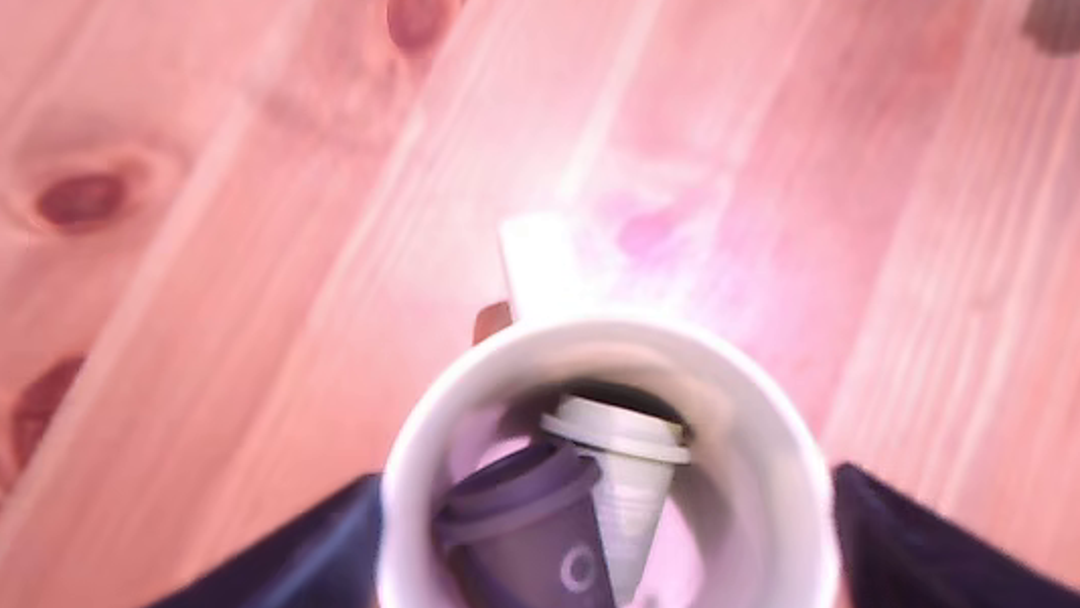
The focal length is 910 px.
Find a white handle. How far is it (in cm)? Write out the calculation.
Position in the image: (535, 246)
Edge pixels: (504, 274), (574, 260)
Apparent size = sqrt((574 - 504)^2 + (274 - 260)^2) = 71 px
Actual size: about 1.4 cm
Distance from the camera = focal length * actual size / apparent size = 910 * 1.4 / 71 = 17.9 cm
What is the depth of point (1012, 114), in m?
0.267
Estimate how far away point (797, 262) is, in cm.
25.5
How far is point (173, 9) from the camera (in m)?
0.263
